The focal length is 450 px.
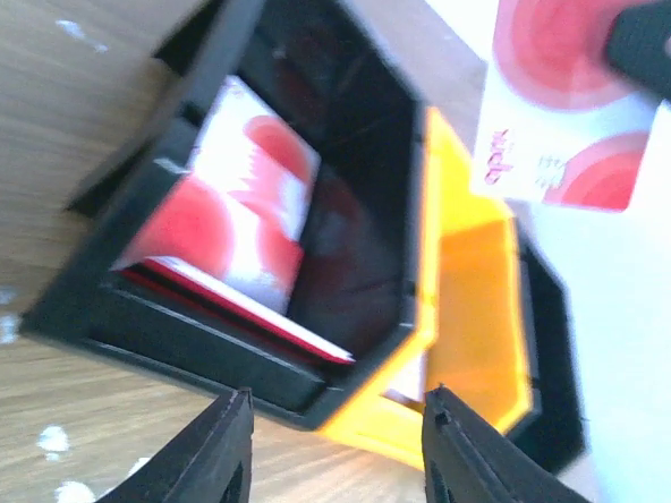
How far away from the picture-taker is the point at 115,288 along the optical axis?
12.6 cm

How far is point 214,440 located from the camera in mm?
74

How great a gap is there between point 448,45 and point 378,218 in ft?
1.52

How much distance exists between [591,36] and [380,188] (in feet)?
0.37

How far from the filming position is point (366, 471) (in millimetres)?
253

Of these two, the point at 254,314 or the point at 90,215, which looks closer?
the point at 254,314

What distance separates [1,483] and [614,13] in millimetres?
234

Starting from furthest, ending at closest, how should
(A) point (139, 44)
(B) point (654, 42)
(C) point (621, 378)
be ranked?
(C) point (621, 378) → (A) point (139, 44) → (B) point (654, 42)

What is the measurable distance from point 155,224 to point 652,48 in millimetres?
180

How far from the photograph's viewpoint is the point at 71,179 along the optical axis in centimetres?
16.9

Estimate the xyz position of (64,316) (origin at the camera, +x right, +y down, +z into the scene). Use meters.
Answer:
(-0.076, 0.018, 0.123)

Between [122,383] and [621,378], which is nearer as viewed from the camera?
[122,383]

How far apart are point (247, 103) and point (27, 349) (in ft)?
0.52

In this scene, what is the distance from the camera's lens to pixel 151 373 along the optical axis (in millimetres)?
145

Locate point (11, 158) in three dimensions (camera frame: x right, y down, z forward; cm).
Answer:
(-11.4, -3.3, 15.5)

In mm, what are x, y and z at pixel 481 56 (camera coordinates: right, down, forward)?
(232, -311, 710)

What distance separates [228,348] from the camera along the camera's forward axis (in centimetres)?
15.3

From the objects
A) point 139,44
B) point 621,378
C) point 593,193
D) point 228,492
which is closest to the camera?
point 228,492

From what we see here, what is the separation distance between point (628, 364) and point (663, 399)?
0.06 metres

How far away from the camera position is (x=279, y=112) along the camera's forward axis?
0.849 ft

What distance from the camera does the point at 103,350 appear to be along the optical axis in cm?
13.4

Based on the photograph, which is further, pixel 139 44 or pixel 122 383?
pixel 139 44

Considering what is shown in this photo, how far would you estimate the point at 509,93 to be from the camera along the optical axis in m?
0.15
